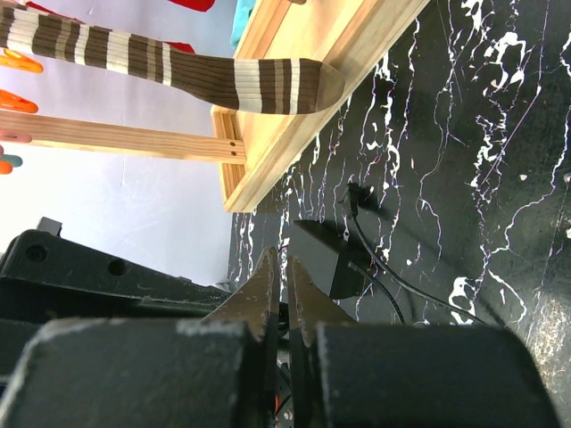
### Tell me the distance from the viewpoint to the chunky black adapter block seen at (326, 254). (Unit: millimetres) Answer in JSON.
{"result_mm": 391}

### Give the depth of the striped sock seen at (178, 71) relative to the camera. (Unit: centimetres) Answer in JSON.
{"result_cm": 29}

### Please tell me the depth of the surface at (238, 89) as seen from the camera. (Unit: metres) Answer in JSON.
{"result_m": 0.33}

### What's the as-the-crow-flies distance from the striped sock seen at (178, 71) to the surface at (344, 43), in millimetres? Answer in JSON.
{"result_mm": 163}

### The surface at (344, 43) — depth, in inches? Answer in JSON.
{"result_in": 13}

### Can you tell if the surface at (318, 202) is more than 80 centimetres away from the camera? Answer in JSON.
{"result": false}

